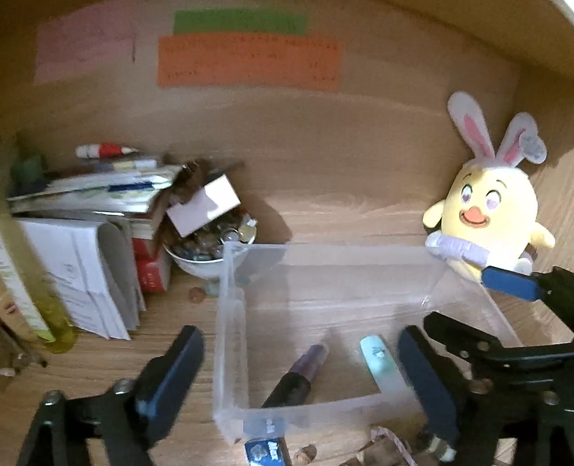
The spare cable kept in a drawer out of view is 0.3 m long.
Input: the depth at the surface at (249, 197) (cm)? No need to be exact.
Output: Around 36 centimeters.
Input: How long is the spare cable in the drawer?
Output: 0.3 m
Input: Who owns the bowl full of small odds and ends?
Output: Can't tell from the photo.
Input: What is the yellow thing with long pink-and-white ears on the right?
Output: It is a plush chick toy wearing bunny ears.
Input: I wonder if the surface at (422, 157) is further away from the camera than the surface at (229, 315). True or false?
Output: true
Input: Is the surface at (393, 292) farther from the camera than the dark purple-capped bottle at pixel (297, 377)? True or false?
Output: true
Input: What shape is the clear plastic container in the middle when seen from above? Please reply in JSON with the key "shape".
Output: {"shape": "rectangular"}
